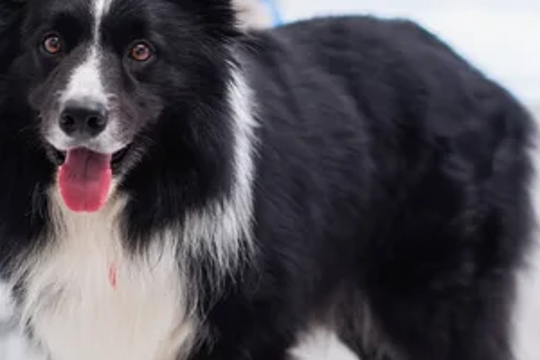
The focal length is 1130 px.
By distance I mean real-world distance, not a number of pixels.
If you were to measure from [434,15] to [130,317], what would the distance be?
4.11 m

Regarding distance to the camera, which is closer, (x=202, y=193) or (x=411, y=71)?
(x=202, y=193)

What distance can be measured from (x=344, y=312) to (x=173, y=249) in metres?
0.51

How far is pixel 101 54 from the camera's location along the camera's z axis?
5.15 ft

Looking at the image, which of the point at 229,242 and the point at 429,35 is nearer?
the point at 229,242

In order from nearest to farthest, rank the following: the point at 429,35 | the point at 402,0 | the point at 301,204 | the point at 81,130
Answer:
1. the point at 81,130
2. the point at 301,204
3. the point at 429,35
4. the point at 402,0

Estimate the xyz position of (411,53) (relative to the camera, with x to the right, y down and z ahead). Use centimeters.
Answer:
(25, -23, 203)

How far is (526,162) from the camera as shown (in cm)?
220

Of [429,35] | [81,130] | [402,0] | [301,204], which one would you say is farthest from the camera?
[402,0]

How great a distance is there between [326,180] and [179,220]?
0.92ft

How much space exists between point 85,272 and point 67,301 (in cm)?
6

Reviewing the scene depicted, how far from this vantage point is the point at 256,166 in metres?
1.70

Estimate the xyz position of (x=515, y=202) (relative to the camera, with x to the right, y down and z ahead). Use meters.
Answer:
(0.46, 0.04, 2.15)

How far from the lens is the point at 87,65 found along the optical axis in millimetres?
1541

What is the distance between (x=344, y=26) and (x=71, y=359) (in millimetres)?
762

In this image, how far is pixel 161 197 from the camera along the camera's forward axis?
1.66m

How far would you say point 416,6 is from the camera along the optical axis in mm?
5529

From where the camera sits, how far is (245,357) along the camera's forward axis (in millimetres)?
1671

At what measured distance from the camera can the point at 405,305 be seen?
201cm

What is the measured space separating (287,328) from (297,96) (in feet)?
1.25

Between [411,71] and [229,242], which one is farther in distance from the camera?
[411,71]

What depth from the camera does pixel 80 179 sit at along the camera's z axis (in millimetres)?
1550

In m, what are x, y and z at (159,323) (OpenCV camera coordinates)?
(-0.16, 0.21, 1.65)
